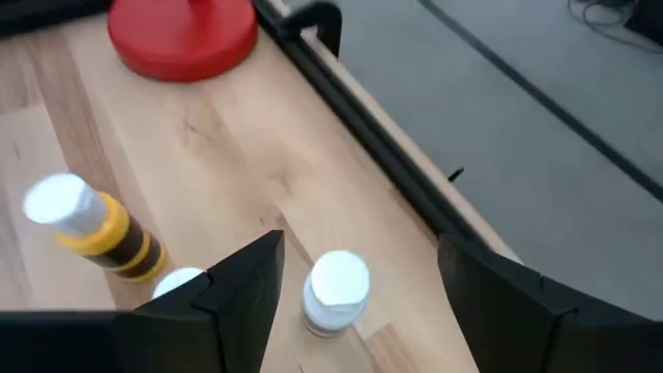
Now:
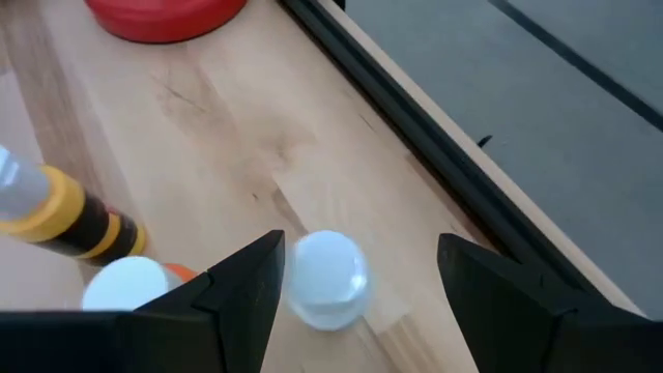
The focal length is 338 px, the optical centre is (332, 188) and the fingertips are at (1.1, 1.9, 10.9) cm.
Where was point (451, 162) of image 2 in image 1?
[426, 196]
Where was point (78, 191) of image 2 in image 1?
[125, 214]
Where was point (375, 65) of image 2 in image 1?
[363, 109]
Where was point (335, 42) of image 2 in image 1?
[329, 88]
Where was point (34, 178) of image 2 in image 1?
[99, 204]
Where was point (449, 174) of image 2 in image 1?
[424, 205]
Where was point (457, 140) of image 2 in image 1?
[431, 177]
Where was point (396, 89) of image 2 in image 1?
[381, 131]
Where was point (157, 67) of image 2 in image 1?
[176, 104]
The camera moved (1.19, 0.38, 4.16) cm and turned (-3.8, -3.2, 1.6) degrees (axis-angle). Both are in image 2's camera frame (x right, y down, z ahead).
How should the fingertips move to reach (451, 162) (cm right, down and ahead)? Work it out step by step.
Match in image 1: (426, 196)
Lens distortion: small
Without the rotation = (426, 196) rotated by (3.8, 3.2, -1.6) degrees = (447, 171)
Disparity in y = 171 - 162 = 9 px, too small to triangulate
Estimated depth ≈ 22.4 cm
Right of the camera = (x - centre x) · depth / focal length = (451 - 332) · 22.4 / 338 = 7.9 cm
Down from the camera = (y - centre y) · depth / focal length = (162 - 188) · 22.4 / 338 = -1.7 cm
From the fingertips = (right, down, depth) - fingertips = (7.9, -1.7, 22.4) - (1.1, 1.9, 10.9) = (6.8, -3.6, 11.5) cm
If I closed now, would that point be between the fingertips? no
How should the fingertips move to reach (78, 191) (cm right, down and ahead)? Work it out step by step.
Match in image 1: (125, 214)
Lens distortion: small
Without the rotation = (125, 214) rotated by (3.8, 3.2, -1.6) degrees = (151, 196)
Disparity in x = 151 - 78 = 73 px
Pixels from centre = 151 - 332 = -181 px
Depth = (focal length · move right - pixels from centre · move ahead) / disparity = (338 · 1.19 - (-181) · 4.16) / 73 = (402.22 - (-752.96)) / 73 = 1155.18 / 73 = 15.8 cm
Right of the camera ≈ -12.0 cm
Down from the camera ≈ 0.1 cm
From the fingertips = (right, down, depth) - fingertips = (-12.0, 0.1, 15.8) - (1.1, 1.9, 10.9) = (-13.1, -1.8, 4.9) cm
If I closed now, would that point be between the fingertips? no
